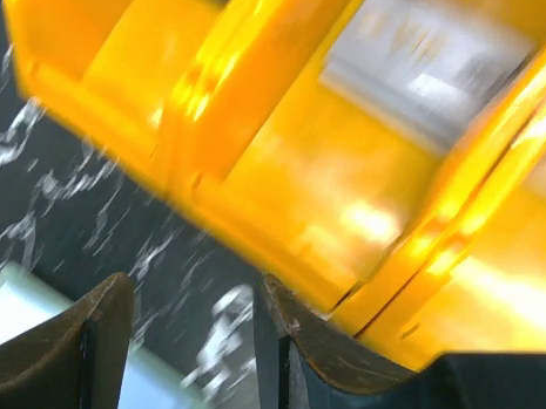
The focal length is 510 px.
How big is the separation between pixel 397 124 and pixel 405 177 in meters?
0.029

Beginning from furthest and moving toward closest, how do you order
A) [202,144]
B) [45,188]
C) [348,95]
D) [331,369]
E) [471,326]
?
[45,188] → [348,95] → [471,326] → [202,144] → [331,369]

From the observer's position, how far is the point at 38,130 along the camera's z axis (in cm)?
32.5

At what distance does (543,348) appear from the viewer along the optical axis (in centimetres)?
26.0

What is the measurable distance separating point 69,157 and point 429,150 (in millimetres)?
216

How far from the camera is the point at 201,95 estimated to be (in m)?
0.224

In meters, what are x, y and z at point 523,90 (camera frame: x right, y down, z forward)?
(0.093, -0.042, 0.203)

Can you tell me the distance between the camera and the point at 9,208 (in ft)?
1.050

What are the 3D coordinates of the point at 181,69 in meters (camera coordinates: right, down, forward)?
(-0.057, -0.083, 0.311)

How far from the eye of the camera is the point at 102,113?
0.269 metres

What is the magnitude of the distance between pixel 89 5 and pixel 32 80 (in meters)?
0.056

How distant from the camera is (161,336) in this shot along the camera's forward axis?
29.2 cm

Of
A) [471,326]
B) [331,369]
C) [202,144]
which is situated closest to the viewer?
[331,369]

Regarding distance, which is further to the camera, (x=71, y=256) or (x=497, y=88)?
(x=71, y=256)

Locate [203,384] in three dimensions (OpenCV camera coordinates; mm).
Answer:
(-40, 103, 285)

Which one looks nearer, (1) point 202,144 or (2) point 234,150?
(1) point 202,144

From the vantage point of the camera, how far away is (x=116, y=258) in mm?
303

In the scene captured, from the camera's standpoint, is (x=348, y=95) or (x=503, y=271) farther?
(x=348, y=95)

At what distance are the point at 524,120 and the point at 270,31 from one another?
0.360 ft

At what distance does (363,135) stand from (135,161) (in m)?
0.125

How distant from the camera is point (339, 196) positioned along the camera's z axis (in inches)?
11.22

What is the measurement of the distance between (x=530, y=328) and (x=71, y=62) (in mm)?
292

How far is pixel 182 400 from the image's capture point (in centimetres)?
27.7
